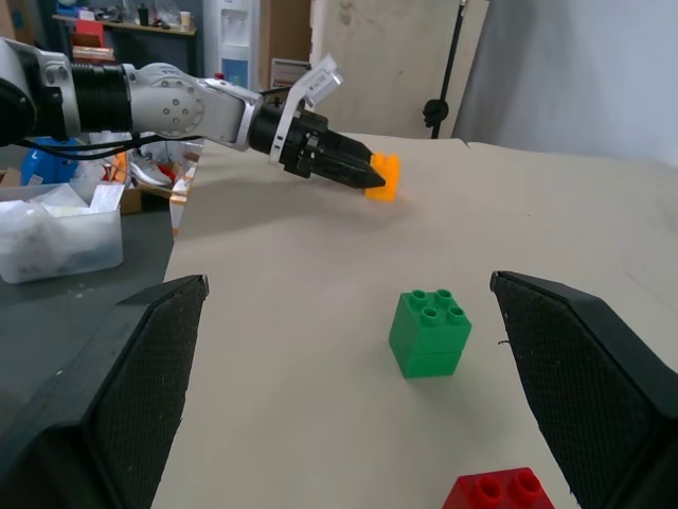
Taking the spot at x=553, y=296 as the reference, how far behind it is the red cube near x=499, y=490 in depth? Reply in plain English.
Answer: Seen from the camera, the red cube near x=499, y=490 lies further off than the spot at x=553, y=296 by about 2.2 inches.
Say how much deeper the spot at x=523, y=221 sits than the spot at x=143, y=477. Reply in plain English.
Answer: Compared with the spot at x=143, y=477, the spot at x=523, y=221 is farther from the lens by 15.2 inches.
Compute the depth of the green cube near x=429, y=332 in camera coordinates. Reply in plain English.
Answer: The range from the camera to the green cube near x=429, y=332 is 8.8 inches.
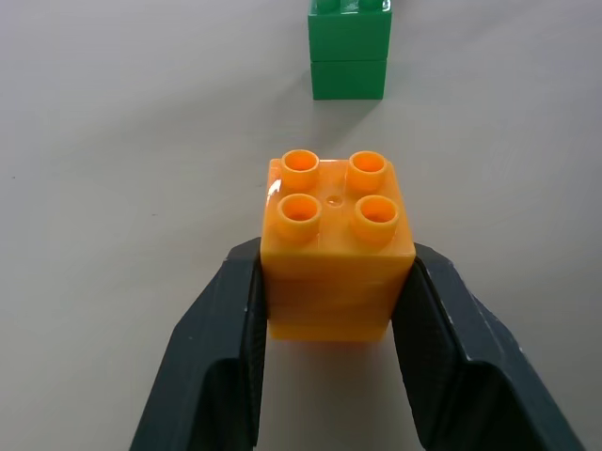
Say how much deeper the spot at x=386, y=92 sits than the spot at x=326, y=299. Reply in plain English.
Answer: Compared with the spot at x=326, y=299, the spot at x=386, y=92 is farther from the lens by 3.6 inches.
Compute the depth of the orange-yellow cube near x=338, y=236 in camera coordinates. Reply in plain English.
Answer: The range from the camera to the orange-yellow cube near x=338, y=236 is 3.1 inches.
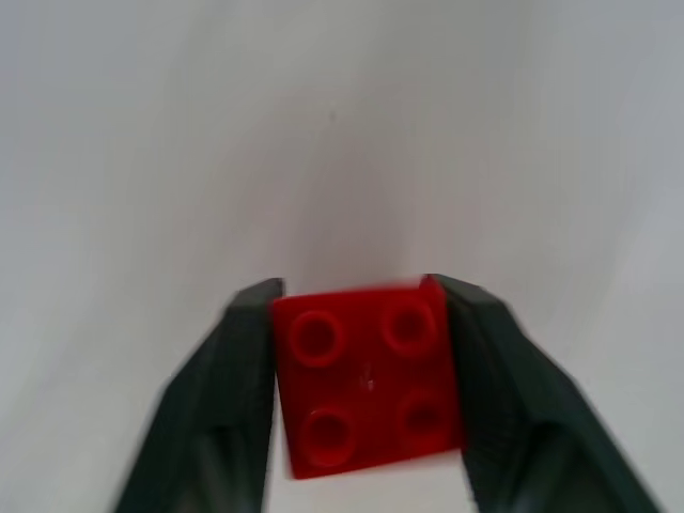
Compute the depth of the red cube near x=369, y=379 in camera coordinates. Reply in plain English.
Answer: The range from the camera to the red cube near x=369, y=379 is 3.0 inches.
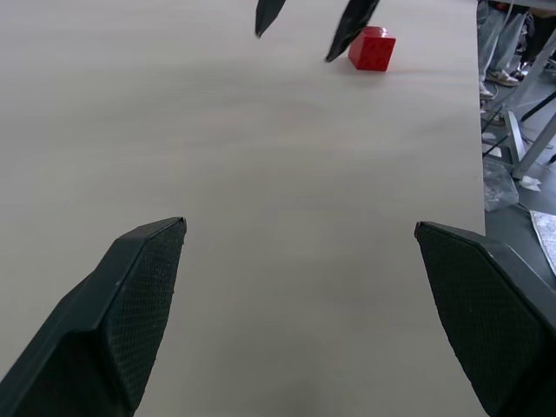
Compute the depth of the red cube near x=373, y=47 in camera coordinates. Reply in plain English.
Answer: The range from the camera to the red cube near x=373, y=47 is 13.4 inches.
